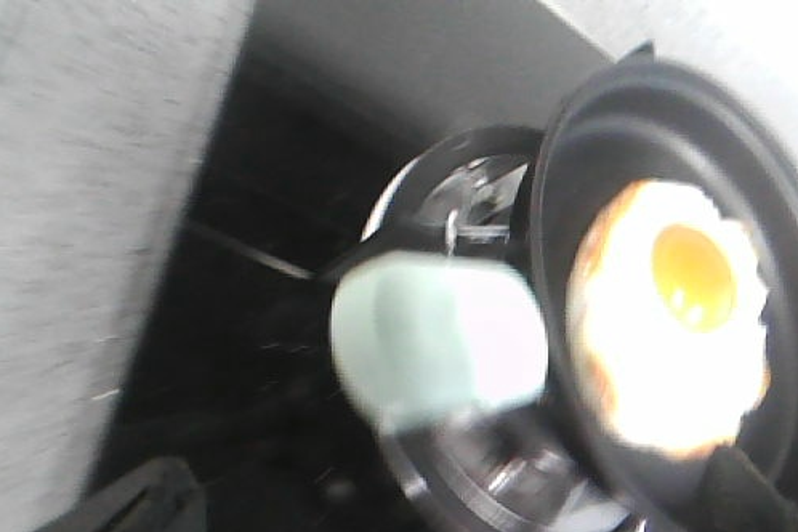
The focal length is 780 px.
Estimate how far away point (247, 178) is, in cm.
26.1
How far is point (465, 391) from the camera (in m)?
0.155
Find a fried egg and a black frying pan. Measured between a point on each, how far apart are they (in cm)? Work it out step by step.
Fried egg: pixel (665, 287), depth ≈ 26.7 cm
Black frying pan: pixel (648, 119), depth ≈ 27.4 cm
Difference in the image plane ≈ 5.9 cm
Depth difference = 27.4 − 26.7 = 0.7 cm
Distance = √(difference in the image plane² + depth difference²) = √(5.9² + 0.7²) = 5.9 cm
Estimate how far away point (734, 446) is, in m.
0.282
